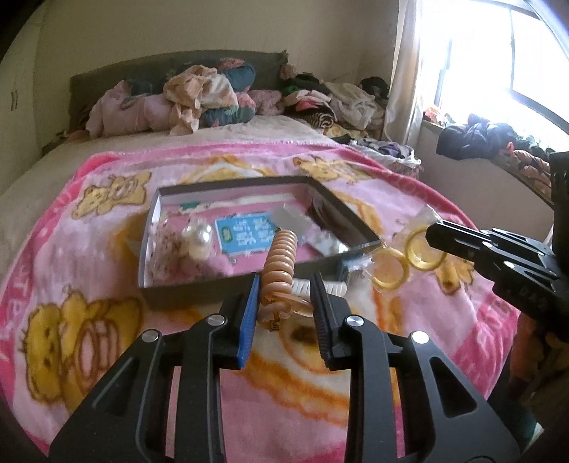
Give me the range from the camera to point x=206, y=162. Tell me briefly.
Around 53.7 centimeters.
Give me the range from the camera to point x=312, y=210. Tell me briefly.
Around 39.5 centimeters.
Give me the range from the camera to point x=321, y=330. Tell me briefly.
Around 7.9 centimeters.
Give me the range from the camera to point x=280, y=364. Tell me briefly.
Around 16.8 centimeters.
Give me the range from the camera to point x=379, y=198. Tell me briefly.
Around 46.8 centimeters.
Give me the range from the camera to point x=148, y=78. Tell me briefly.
Around 126.5 centimeters.
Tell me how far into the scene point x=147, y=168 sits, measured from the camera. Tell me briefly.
48.0 centimeters from the camera.
